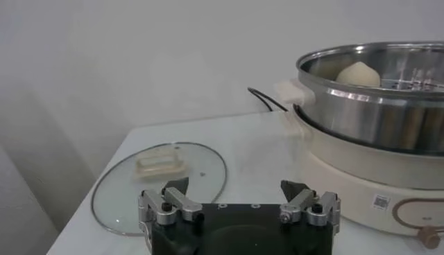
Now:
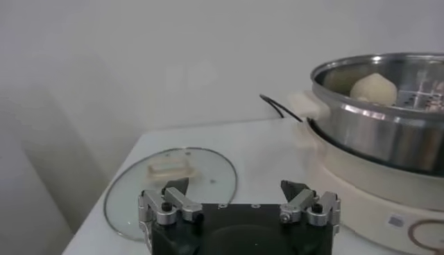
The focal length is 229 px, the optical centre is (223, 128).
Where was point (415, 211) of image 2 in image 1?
[398, 191]
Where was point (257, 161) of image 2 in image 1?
[247, 153]
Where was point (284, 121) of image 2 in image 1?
[273, 114]
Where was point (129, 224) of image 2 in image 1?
[119, 222]
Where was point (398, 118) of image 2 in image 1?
[381, 99]
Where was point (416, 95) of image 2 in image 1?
[398, 83]
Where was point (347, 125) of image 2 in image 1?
[332, 109]
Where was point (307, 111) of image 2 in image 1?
[293, 97]
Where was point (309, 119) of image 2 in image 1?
[295, 107]
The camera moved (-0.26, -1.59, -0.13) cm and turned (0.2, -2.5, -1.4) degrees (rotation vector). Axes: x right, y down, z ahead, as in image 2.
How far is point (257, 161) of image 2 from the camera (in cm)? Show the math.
Match in image 1: (247, 153)
Lens distortion: small
With the camera's turn undone = (247, 153) rotated by (-0.2, 2.5, 1.4) degrees = (257, 155)
Disparity in y = 155 - 161 = -6 px, too small to triangulate
Depth ~ 55.5 cm
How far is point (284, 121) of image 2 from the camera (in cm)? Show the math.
Match in image 1: (273, 114)
Lens distortion: small
With the camera's turn undone = (273, 114) rotated by (-0.2, 2.5, 1.4) degrees = (284, 116)
Disparity in y = 116 - 121 = -5 px, too small to triangulate
Depth ~ 71.1 cm
